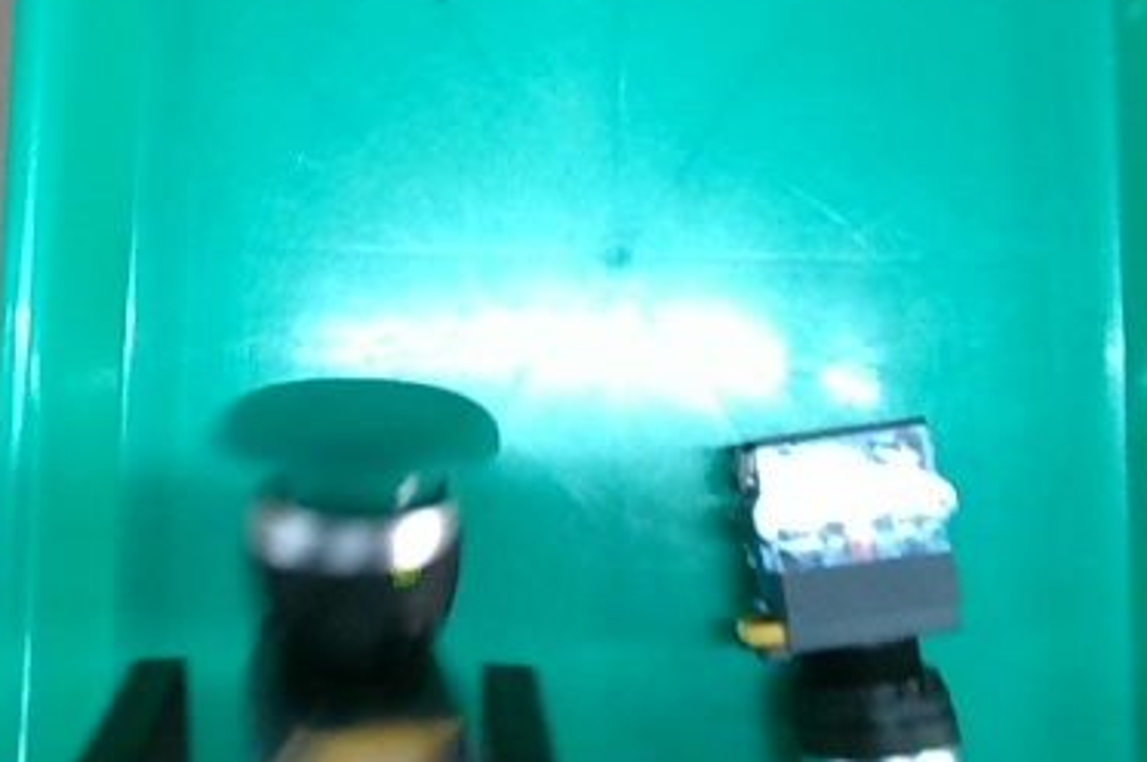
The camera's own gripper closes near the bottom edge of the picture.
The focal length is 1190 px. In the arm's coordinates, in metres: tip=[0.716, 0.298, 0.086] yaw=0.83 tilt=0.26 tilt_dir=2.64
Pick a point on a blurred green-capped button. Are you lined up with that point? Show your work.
Blurred green-capped button: pixel (358, 576)
Going straight down, the gripper lands at: (338, 735)
Gap right in the image ≈ 0.003 m
Gap up in the image ≈ 0.022 m
Image right, in the arm's axes = (cos(yaw), sin(yaw)) = (cos(0.83), sin(0.83)) = (0.675, 0.738)
Image up, in the arm's axes = (-sin(yaw), cos(yaw)) = (-0.738, 0.675)
Move = gap right × image right + gap up × image up = 0.003 × (0.675, 0.738) + 0.022 × (-0.738, 0.675) = (-0.014, 0.017) m
Goal = tip + move = (0.716, 0.298) + (-0.014, 0.017) = (0.702, 0.315) m
Distance to move = √((-0.014)² + 0.017²) = 0.022 m
Lined up (within 0.02 m)? 0.022 ≥ 0.02, so no
